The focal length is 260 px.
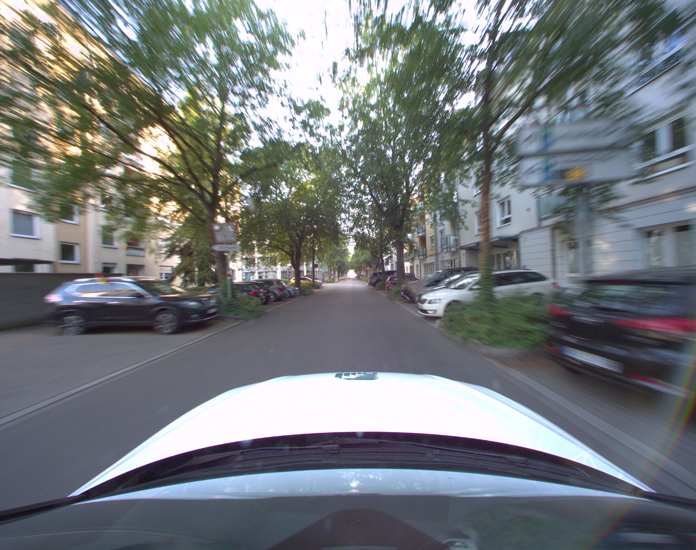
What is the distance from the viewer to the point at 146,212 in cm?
1231

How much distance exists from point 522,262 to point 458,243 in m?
7.91

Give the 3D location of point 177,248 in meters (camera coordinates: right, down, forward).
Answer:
(-16.62, -2.30, 24.60)

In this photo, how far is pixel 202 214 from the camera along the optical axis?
10.8 m

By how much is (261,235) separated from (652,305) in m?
15.3

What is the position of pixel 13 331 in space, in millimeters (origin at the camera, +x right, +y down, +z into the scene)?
(-10528, 1777, 8074)

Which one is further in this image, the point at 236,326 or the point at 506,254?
the point at 506,254

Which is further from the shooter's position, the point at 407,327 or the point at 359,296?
the point at 359,296

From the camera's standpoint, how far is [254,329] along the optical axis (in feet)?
26.6

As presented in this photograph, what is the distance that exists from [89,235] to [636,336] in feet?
92.3

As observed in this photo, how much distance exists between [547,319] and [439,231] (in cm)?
2435

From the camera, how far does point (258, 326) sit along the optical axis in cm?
860

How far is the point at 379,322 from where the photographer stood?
8.50m

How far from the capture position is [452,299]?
8.37m

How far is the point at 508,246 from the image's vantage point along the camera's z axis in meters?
17.3

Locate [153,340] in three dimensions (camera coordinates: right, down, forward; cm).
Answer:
(-538, 178, 702)

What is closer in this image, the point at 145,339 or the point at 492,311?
the point at 492,311

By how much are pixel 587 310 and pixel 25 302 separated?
14835mm

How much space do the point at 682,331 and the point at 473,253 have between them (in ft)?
62.7

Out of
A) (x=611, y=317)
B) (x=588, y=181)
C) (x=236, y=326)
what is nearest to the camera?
(x=611, y=317)

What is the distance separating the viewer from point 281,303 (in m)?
16.9

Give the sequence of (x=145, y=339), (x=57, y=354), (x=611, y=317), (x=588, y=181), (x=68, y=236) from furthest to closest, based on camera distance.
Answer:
(x=68, y=236), (x=145, y=339), (x=57, y=354), (x=588, y=181), (x=611, y=317)

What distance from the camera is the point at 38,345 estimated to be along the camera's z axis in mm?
6466
